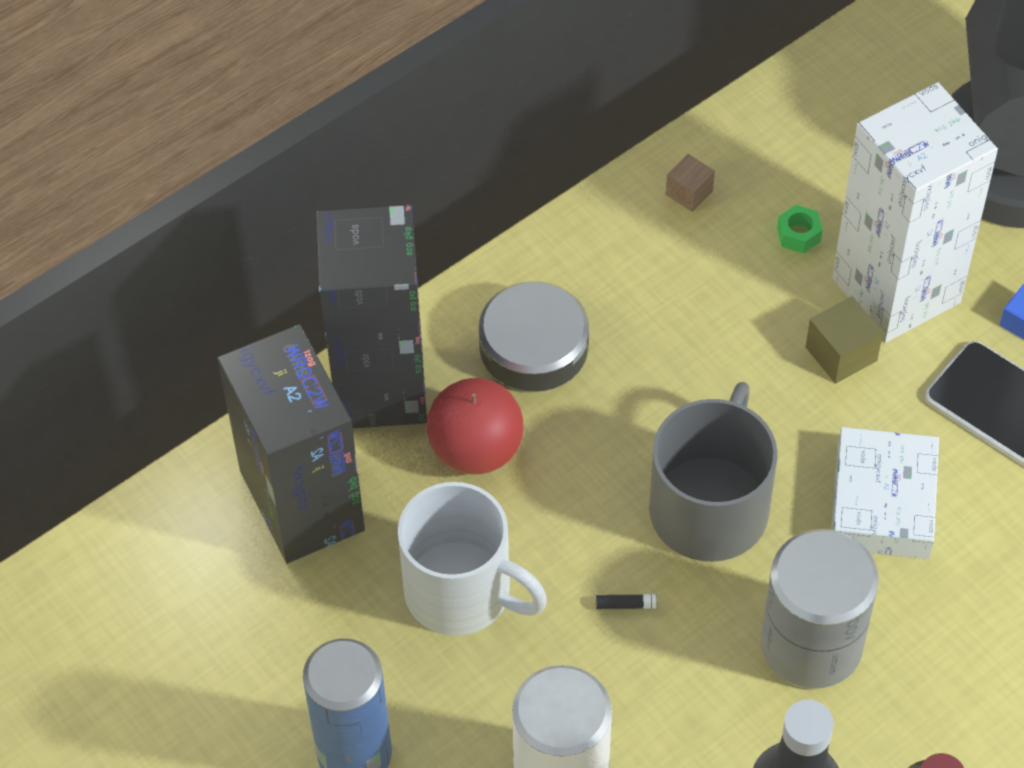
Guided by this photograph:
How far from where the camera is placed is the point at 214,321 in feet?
6.735

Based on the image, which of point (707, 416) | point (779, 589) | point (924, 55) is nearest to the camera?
point (779, 589)

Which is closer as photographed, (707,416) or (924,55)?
(707,416)

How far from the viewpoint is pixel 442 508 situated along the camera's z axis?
6.123 feet

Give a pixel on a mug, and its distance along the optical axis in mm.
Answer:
[460,545], 1911 mm

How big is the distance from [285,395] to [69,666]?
263 mm

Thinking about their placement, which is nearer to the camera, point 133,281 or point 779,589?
point 779,589

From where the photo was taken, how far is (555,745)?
169.6 centimetres

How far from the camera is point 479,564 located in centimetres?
190.2

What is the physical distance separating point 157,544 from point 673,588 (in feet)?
1.261

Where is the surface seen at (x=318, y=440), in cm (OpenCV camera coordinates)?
(-13.4, 3.9, 179.0)

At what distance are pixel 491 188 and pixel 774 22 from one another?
32.6 centimetres

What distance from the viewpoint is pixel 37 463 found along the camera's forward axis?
202.6 cm

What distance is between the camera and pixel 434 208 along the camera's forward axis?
2156mm

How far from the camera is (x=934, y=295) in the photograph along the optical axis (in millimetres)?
1989

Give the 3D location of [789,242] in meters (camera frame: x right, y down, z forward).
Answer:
(0.220, -0.112, 2.047)

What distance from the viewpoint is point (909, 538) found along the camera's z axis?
1882 mm

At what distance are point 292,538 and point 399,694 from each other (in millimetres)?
139
